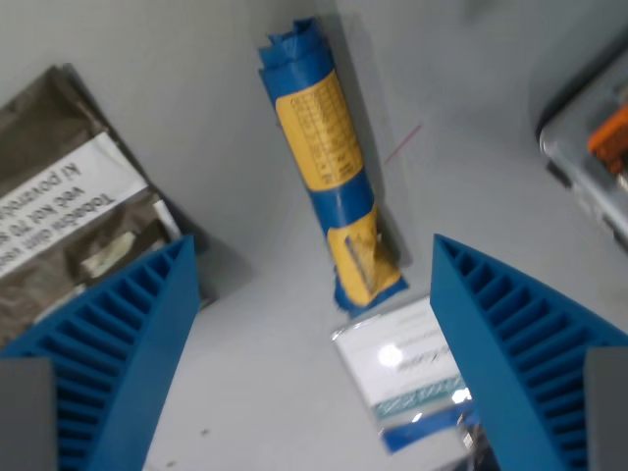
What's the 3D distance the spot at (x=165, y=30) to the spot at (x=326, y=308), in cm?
Estimated: 17.6 centimetres.
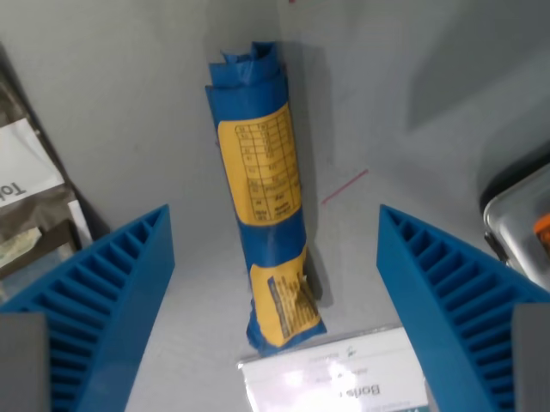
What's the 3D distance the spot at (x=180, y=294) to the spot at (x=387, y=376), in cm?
Estimated: 13.1 centimetres.
